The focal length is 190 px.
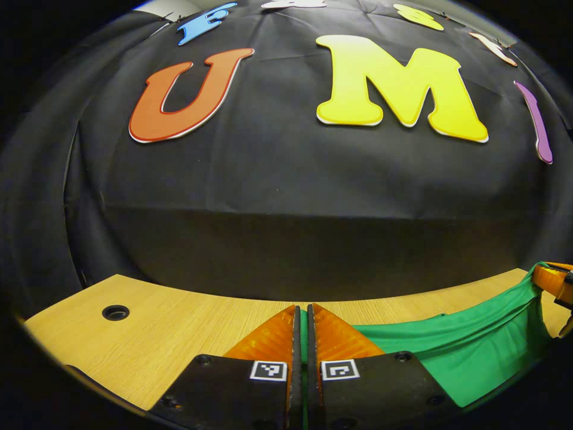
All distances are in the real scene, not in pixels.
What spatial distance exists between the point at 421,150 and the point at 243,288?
0.44 meters

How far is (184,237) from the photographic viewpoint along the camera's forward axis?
0.33 meters

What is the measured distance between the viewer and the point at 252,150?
0.29 metres

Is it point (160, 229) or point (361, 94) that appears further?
point (160, 229)

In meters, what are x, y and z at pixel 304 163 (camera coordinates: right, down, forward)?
(0.026, -0.090, 0.286)

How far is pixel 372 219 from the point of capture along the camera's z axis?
0.925ft

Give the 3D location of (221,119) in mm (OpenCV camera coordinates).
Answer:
(-124, -197, 295)

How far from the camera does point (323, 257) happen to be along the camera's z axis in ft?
1.02

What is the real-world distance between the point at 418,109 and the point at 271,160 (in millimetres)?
305

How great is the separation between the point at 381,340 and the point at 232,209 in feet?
1.06

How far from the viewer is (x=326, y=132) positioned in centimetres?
28.0

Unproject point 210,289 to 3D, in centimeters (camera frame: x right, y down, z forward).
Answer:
(-15.9, 17.0, 34.1)

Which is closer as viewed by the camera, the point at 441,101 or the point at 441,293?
the point at 441,101

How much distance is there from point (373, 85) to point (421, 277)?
451 mm

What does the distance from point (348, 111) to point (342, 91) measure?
54mm

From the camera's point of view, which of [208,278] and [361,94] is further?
[208,278]

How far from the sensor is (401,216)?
274 mm

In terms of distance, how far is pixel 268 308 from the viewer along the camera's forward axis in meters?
0.32

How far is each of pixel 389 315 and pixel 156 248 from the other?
48.6 cm

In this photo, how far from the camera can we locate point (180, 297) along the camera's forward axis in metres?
0.32

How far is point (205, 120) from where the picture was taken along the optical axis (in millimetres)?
296
